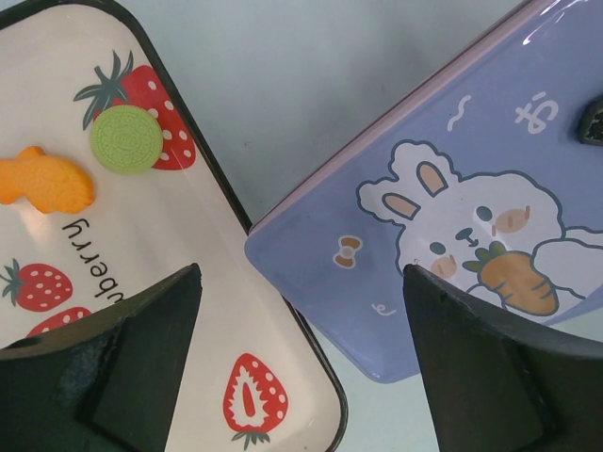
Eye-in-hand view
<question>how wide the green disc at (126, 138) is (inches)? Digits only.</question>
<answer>1.7</answer>
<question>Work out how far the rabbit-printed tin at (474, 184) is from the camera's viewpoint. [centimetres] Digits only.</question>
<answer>14.3</answer>
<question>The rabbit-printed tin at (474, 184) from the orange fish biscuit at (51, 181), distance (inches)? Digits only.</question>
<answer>9.2</answer>
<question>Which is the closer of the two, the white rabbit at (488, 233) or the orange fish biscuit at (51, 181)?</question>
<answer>white rabbit</answer>
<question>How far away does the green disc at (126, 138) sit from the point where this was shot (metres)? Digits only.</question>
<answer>0.235</answer>
